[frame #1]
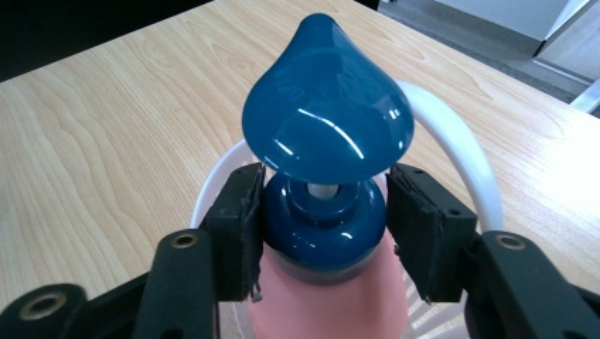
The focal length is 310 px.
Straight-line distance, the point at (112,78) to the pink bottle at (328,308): 371mm.
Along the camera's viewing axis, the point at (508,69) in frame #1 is 1266mm out.
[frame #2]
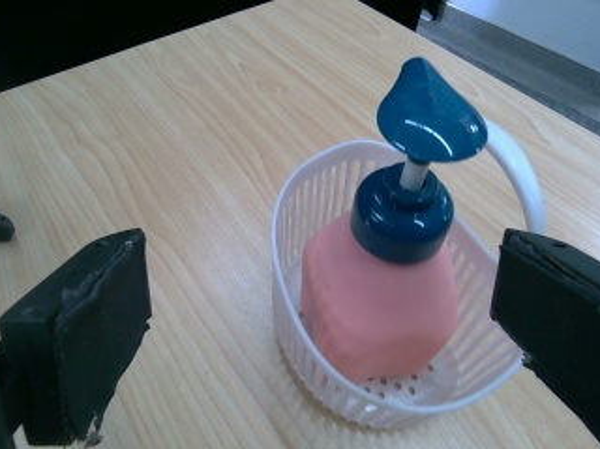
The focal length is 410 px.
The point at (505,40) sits 1572mm from the camera.
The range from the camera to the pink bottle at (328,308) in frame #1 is 86mm.
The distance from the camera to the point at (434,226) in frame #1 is 71mm.
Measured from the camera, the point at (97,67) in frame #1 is 362mm away.
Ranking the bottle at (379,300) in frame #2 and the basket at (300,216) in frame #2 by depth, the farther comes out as the basket.
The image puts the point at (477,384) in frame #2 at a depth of 182mm.
